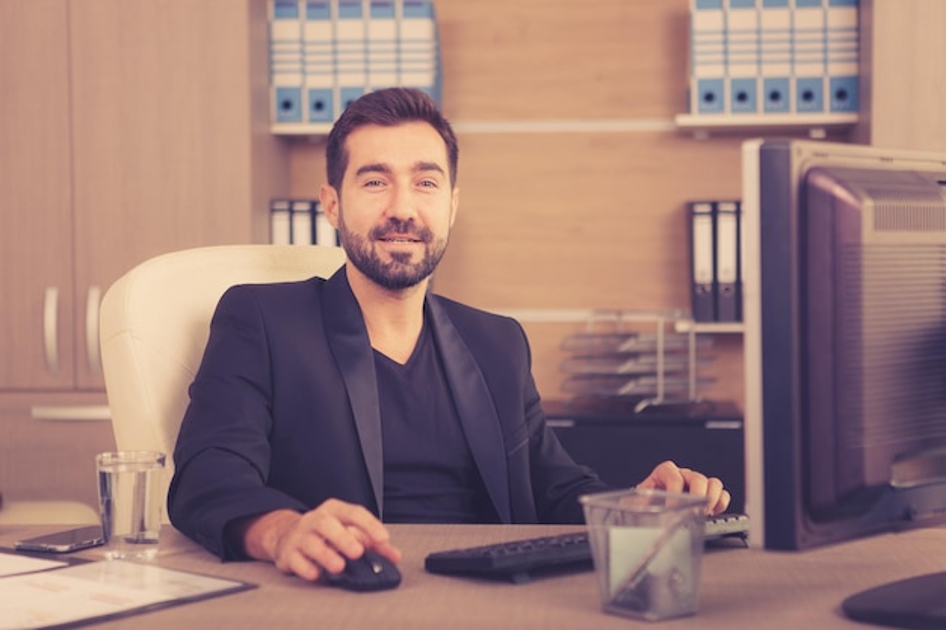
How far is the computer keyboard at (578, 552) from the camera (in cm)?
117.6
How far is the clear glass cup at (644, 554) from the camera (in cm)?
103.1
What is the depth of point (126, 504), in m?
1.302
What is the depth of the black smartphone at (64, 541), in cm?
134.6
